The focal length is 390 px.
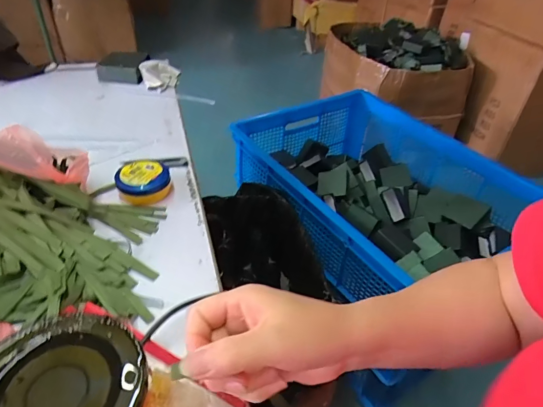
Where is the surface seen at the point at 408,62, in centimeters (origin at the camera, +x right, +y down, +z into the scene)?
(62.4, -64.0, 175.9)

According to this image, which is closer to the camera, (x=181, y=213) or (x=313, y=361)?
(x=313, y=361)

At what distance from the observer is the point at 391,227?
1.003 metres

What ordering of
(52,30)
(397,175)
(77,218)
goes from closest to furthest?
(77,218), (397,175), (52,30)

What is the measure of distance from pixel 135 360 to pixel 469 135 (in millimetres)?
1907

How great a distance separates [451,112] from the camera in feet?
5.813

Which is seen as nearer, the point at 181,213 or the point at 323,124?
the point at 181,213

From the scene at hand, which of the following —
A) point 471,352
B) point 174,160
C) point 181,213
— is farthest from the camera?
point 174,160

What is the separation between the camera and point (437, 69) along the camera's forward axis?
168.1 centimetres

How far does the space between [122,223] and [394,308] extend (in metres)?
0.353

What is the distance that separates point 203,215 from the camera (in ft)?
1.706

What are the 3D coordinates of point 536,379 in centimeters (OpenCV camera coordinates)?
(16.1, 10.7, 23.5)

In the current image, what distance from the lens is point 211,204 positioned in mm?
1027

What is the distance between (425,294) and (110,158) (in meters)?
0.511

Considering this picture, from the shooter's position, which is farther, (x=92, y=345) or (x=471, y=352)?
(x=471, y=352)

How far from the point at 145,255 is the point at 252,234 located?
1.951 feet

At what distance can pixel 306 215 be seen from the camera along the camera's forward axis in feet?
3.265

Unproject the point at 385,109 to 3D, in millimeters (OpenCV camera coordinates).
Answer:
(411, -341, 1397)

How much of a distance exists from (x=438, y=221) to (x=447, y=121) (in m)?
0.882

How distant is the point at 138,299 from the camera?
40.9cm

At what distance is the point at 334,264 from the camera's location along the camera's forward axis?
0.953m

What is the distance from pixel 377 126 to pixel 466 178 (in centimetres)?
41.5

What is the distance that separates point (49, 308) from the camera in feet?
1.248
